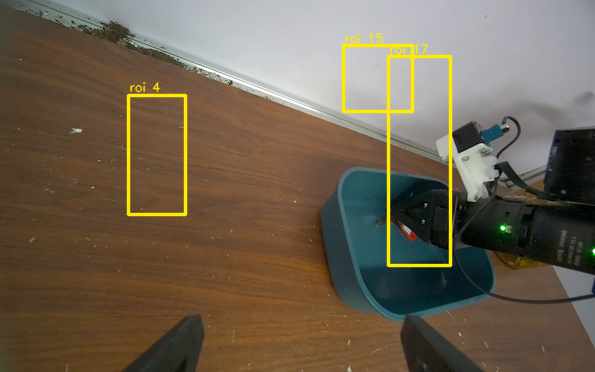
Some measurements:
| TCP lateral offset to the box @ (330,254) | 0.039 m right |
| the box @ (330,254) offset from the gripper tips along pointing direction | 0.132 m |
